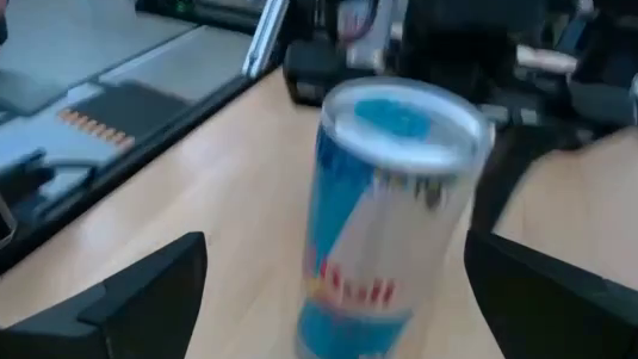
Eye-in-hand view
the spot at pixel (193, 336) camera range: 7.7 inches
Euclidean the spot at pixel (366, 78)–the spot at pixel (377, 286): 4.7 inches
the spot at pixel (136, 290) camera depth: 2.7 inches
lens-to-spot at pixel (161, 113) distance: 70.4 inches
